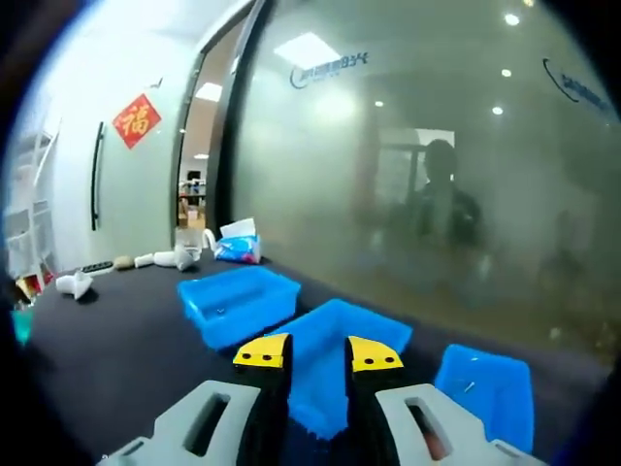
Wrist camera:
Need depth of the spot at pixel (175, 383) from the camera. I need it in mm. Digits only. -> 139
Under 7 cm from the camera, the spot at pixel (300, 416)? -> no
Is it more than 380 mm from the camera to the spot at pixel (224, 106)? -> yes
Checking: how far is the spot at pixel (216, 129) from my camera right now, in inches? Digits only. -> 25.2
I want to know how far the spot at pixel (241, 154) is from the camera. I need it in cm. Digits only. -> 63.8
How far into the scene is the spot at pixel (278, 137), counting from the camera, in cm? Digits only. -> 50.8
